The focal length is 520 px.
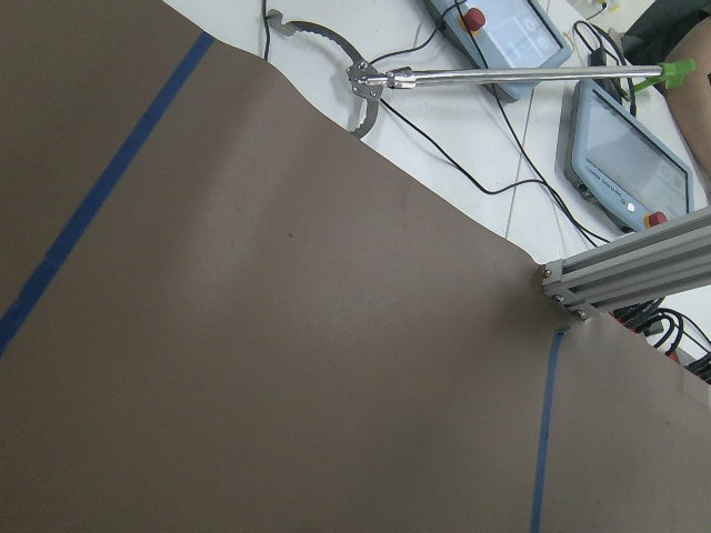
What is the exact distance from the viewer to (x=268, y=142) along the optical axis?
1.287 feet

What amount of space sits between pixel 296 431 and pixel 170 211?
16.5 cm

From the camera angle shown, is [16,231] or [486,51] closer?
[16,231]

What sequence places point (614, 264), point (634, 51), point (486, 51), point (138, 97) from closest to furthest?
point (138, 97) → point (614, 264) → point (486, 51) → point (634, 51)

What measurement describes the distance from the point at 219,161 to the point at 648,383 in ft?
1.623

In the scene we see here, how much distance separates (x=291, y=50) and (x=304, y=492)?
457 millimetres

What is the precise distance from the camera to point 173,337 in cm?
31.5

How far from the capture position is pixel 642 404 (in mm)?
539

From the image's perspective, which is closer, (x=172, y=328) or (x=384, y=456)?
(x=172, y=328)

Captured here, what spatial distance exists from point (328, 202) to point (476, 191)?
1.045 ft

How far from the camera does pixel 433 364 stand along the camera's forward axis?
1.349ft

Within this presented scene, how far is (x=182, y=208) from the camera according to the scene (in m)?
0.342

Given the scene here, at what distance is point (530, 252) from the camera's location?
686mm

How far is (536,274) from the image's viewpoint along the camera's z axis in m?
0.506

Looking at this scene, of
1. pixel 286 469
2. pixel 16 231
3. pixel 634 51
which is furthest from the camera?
pixel 634 51

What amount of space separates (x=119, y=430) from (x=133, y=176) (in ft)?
0.512

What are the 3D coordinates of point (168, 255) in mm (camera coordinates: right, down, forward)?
(-119, -9, 327)

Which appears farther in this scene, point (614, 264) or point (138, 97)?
point (614, 264)

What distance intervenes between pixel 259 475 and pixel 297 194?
198 millimetres

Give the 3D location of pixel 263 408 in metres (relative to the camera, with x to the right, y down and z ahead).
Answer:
(-0.059, 0.089, 0.330)

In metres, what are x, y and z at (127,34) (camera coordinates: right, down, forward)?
(-0.159, -0.163, 0.357)

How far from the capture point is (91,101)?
331 mm

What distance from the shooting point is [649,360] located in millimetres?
569
